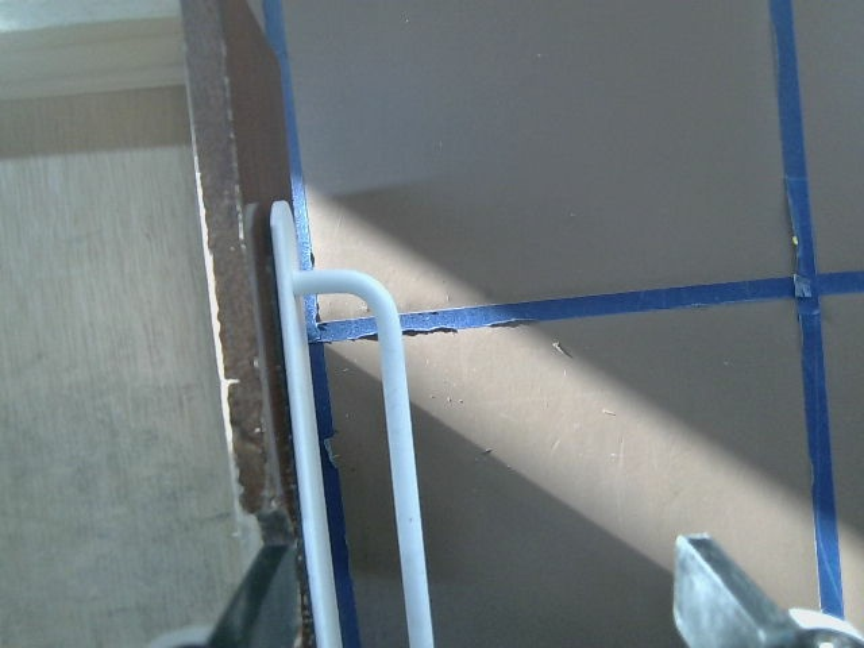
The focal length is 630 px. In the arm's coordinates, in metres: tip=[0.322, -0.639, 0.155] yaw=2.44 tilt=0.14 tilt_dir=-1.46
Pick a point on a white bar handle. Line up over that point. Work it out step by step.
White bar handle: pixel (299, 282)
Spot straight below the gripper: (492, 440)
Error right in the image ≈ -0.049 m
Error up in the image ≈ 0.071 m
Image right, in the arm's axes = (cos(yaw), sin(yaw)) = (cos(2.44), sin(2.44)) = (-0.764, 0.645)
Image up, in the arm's axes = (-sin(yaw), cos(yaw)) = (-0.645, -0.764)
Move = error right · image right + error up · image up = -0.049 · (-0.764, 0.645) + 0.071 · (-0.645, -0.764) = (-0.008, -0.086) m
New position = tip + move = (0.322, -0.639) + (-0.008, -0.086) = (0.314, -0.725) m
Length of the move = √((-0.008)² + (-0.086)²) = 0.086 m
Lined up before the move (within 0.02 m)? 0.086 ≥ 0.02, so no
